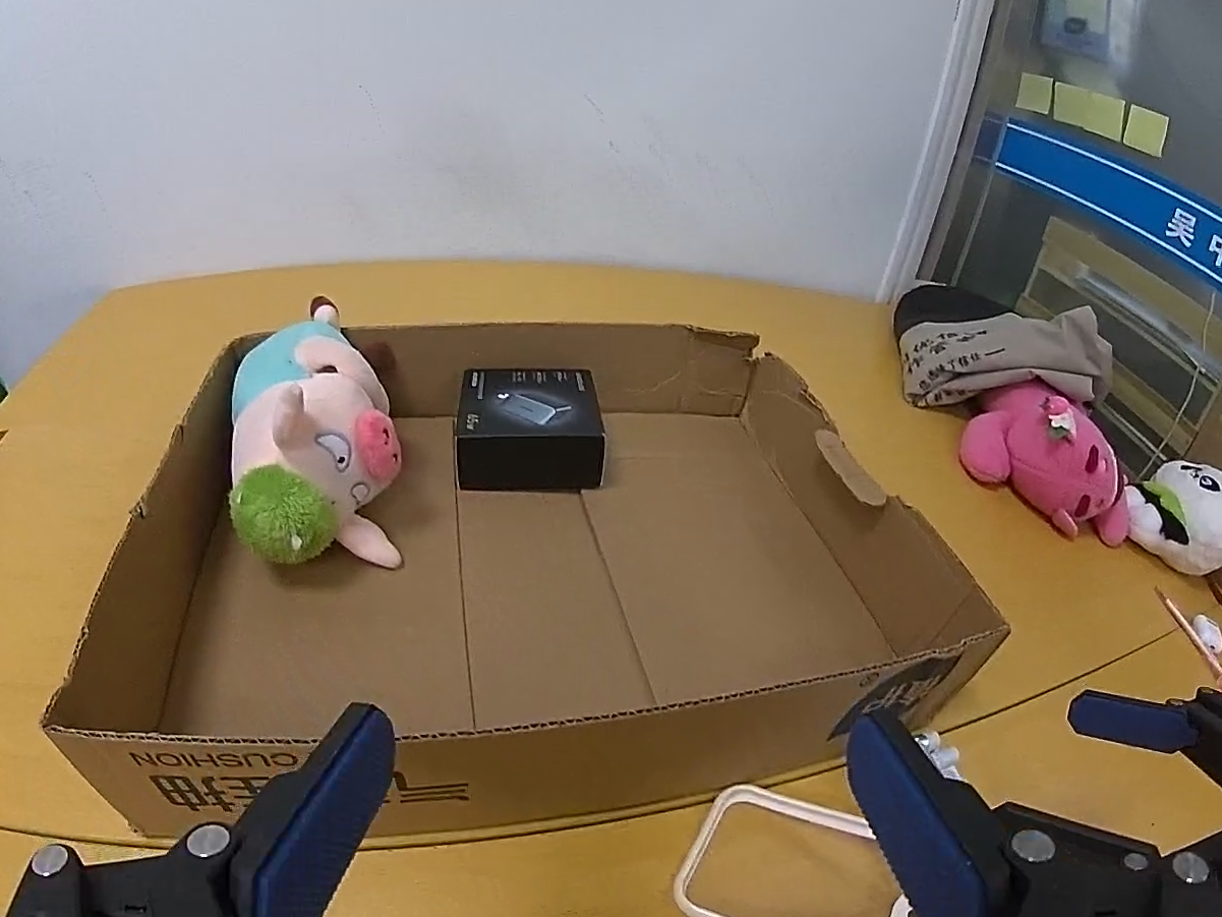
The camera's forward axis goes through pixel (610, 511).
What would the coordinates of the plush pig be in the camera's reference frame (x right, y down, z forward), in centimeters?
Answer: [-16.5, -4.4, 30.5]
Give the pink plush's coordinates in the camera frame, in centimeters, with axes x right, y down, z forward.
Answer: [43.5, -7.9, 52.3]
